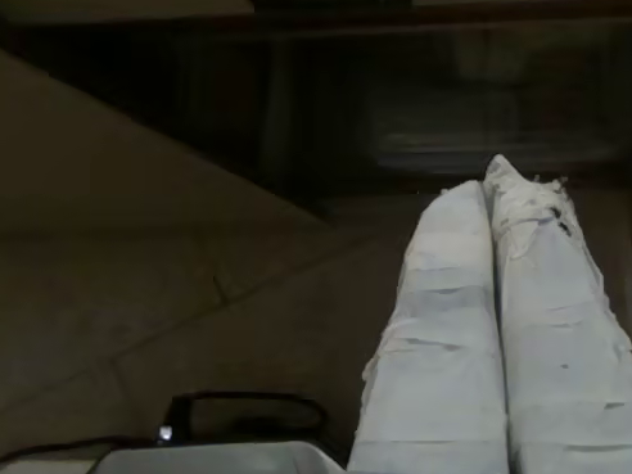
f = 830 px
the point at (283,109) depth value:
99 cm.
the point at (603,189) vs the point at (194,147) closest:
The point at (194,147).
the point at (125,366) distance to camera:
126 cm.
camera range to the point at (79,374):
127 cm.
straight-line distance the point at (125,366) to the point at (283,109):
49 cm.
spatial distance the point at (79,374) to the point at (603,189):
80 cm.
